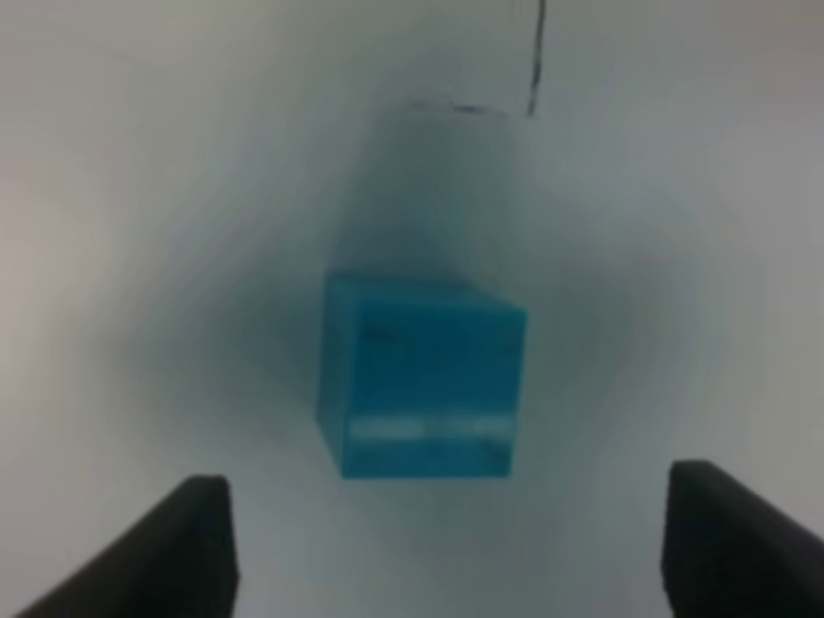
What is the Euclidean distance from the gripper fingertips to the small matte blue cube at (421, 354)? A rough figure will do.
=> 5 cm
